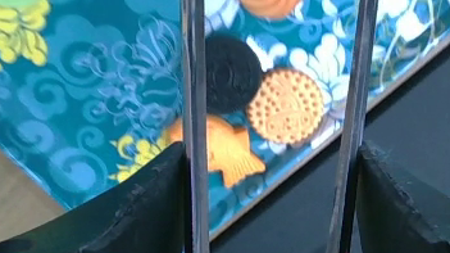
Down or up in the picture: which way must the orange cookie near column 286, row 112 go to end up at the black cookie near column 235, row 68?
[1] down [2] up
2
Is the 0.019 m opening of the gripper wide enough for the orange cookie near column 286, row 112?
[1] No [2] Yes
1
